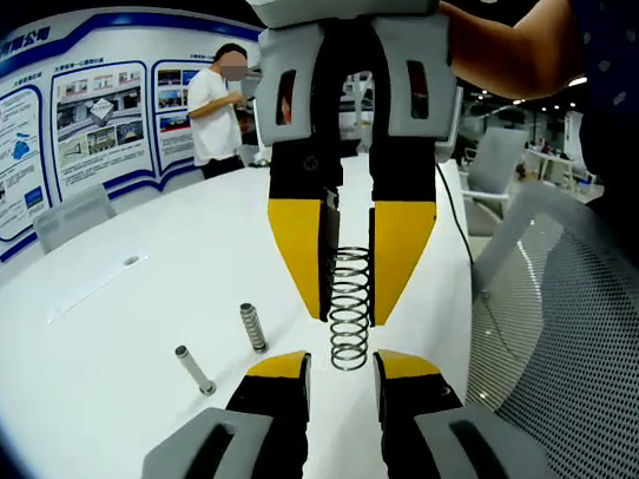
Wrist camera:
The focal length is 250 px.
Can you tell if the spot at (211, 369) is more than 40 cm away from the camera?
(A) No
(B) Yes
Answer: (A) No
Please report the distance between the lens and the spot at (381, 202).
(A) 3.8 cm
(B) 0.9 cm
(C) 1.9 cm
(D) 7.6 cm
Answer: (D) 7.6 cm
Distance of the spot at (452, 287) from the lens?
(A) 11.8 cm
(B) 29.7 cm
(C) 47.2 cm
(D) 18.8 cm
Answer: (B) 29.7 cm
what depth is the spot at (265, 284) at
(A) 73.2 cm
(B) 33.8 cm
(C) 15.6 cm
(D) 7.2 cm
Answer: (B) 33.8 cm
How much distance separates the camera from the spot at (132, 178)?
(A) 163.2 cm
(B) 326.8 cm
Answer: (A) 163.2 cm
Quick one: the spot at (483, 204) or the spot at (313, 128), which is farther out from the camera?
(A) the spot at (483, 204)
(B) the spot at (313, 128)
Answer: (A) the spot at (483, 204)
